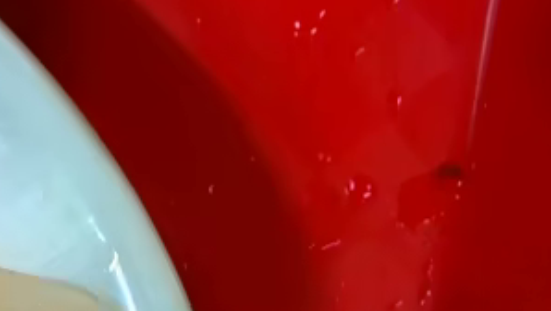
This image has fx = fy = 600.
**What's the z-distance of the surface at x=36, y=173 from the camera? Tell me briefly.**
Depth: 9.0 cm.

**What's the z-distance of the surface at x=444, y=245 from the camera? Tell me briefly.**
Depth: 9.2 cm.

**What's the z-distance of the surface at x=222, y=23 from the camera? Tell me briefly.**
Depth: 8.8 cm.

